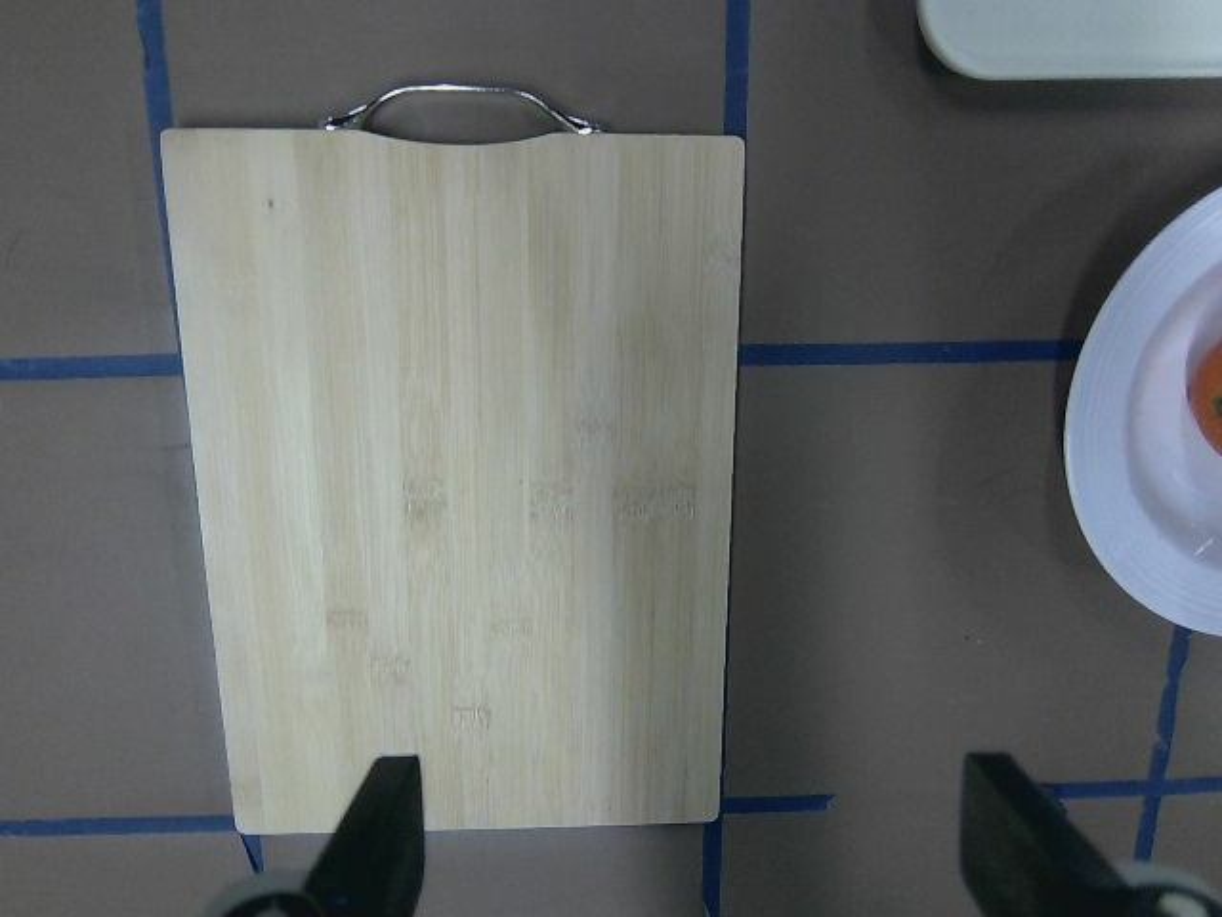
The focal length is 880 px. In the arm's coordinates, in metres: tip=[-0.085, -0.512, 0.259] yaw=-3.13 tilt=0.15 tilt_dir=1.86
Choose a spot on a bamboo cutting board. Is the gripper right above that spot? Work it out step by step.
Bamboo cutting board: pixel (461, 362)
Going straight down, the gripper lands at: (619, 452)
Gap right in the image ≈ -0.069 m
Gap up in the image ≈ 0.043 m
Image right, in the arm's axes = (cos(yaw), sin(yaw)) = (cos(-3.13), sin(-3.13)) = (-1.000, -0.012)
Image up, in the arm's axes = (-sin(yaw), cos(yaw)) = (0.012, -1.000)
Move = gap right × image right + gap up × image up = -0.069 × (-1.000, -0.012) + 0.043 × (0.012, -1.000) = (0.070, -0.042) m
Target = tip + move = (-0.085, -0.512) + (0.070, -0.042) = (-0.015, -0.554) m
Length of the move = √(0.070² + (-0.042)²) = 0.082 m
Lined up (within 0.02 m)? 0.082 ≥ 0.02, so no
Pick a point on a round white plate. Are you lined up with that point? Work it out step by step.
Round white plate: pixel (1142, 469)
Going straight down, the gripper lands at: (619, 452)
Gap right in the image ≈ 0.241 m
Gap up in the image ≈ -0.013 m
Image right, in the arm's axes = (cos(yaw), sin(yaw)) = (cos(-3.13), sin(-3.13)) = (-1.000, -0.012)
Image up, in the arm's axes = (-sin(yaw), cos(yaw)) = (0.012, -1.000)
Move = gap right × image right + gap up × image up = 0.241 × (-1.000, -0.012) + (-0.013) × (0.012, -1.000) = (-0.241, 0.010) m
Target = tip + move = (-0.085, -0.512) + (-0.241, 0.010) = (-0.326, -0.502) m
Length of the move = √((-0.241)² + 0.010²) = 0.241 m
Lined up (within 0.02 m)? 0.241 ≥ 0.02, so no
